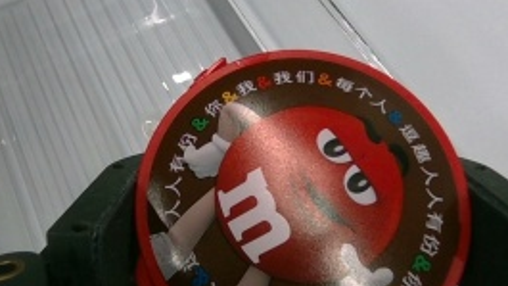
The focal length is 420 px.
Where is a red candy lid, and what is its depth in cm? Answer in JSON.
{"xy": [301, 212], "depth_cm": 7.3}
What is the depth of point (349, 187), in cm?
7.4
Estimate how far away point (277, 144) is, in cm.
7.5
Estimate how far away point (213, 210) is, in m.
0.074
